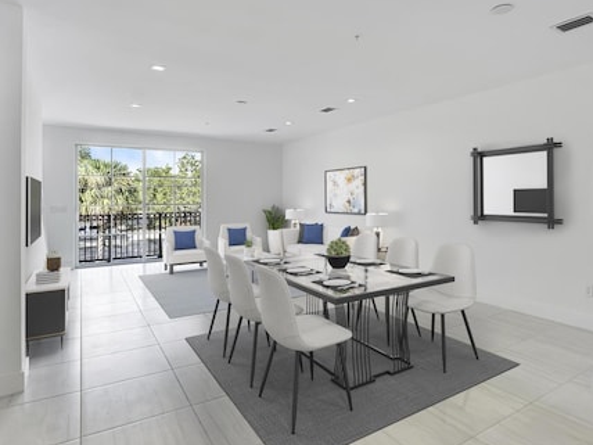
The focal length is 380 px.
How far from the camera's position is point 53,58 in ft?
12.8

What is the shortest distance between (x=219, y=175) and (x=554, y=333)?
7171 mm

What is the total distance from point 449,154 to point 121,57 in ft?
13.2

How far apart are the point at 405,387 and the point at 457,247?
4.27 ft

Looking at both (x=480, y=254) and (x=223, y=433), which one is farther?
(x=480, y=254)

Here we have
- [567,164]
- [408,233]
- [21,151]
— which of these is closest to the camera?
[21,151]

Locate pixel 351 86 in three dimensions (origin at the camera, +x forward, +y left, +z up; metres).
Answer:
(4.56, -0.69, 1.67)

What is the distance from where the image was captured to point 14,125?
2.92 meters

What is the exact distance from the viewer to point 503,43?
10.2ft

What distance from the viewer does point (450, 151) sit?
5.02m

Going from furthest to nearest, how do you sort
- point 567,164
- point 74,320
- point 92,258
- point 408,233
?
point 92,258 > point 408,233 > point 74,320 > point 567,164

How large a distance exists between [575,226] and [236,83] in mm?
4073

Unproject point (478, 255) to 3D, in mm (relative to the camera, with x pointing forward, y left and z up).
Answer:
(4769, -2361, -422)

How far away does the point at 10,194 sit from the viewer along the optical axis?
2.94 metres

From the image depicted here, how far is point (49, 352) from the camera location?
3740 mm

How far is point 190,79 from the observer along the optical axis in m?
4.47

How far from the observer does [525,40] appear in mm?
3028

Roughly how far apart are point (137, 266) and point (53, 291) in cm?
435

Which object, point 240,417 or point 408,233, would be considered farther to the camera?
point 408,233

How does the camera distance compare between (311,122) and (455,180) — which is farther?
(311,122)

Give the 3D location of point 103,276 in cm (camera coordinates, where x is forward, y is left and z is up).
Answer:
(702, 326, -90)

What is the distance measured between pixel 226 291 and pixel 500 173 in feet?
11.1

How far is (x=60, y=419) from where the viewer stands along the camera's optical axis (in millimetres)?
2627
